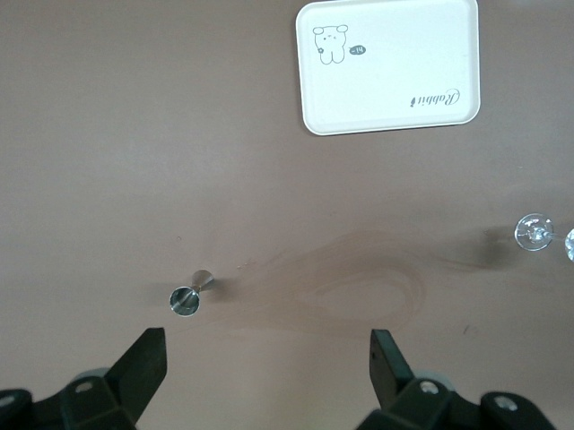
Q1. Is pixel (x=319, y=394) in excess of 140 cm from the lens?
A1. No.

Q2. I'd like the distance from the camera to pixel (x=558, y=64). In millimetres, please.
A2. 599 mm.

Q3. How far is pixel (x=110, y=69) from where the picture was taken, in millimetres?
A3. 601 mm.

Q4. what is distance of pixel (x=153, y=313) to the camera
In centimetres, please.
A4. 65.6 cm.

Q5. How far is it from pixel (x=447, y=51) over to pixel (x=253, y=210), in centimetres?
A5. 43.8 cm.

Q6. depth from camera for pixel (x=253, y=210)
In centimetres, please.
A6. 63.1 cm.

